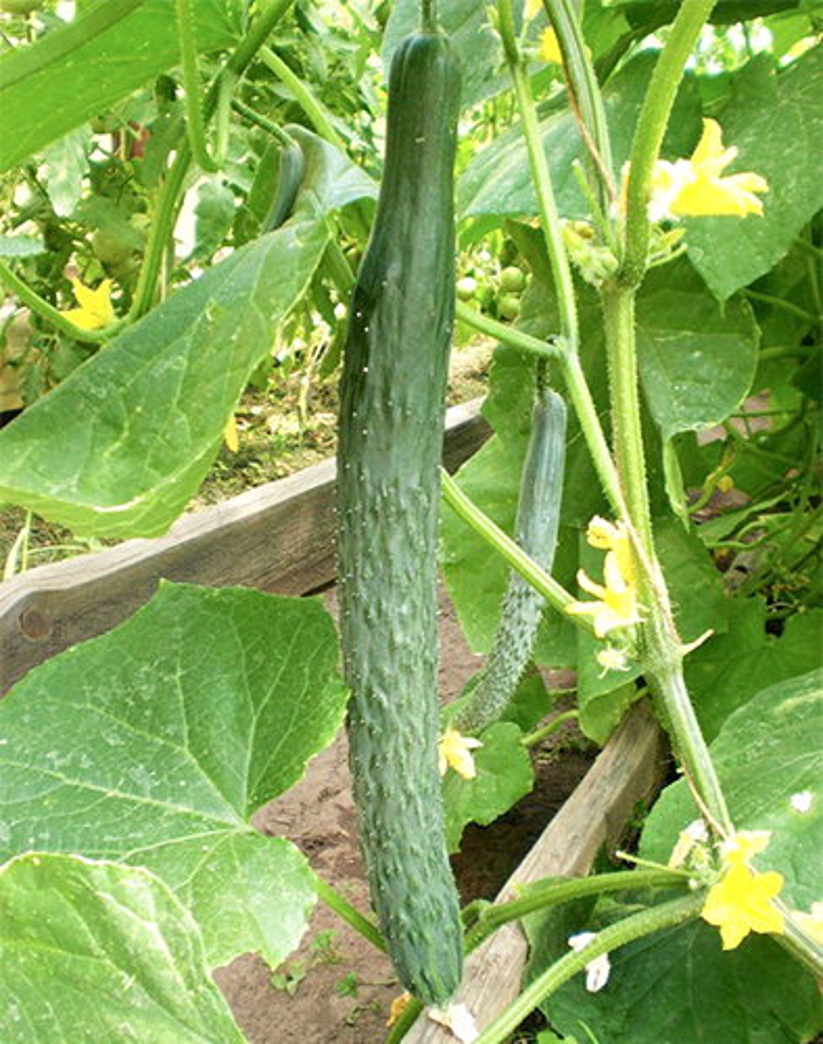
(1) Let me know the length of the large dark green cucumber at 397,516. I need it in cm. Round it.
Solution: about 30 centimetres
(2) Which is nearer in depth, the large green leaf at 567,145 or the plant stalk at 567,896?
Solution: the plant stalk
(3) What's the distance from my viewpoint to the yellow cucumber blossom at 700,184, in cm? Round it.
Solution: about 56 centimetres
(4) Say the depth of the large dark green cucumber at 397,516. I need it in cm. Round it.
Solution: about 56 centimetres
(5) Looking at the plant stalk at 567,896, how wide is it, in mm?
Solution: about 7 millimetres
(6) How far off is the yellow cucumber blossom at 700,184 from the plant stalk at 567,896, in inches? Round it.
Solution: about 10 inches
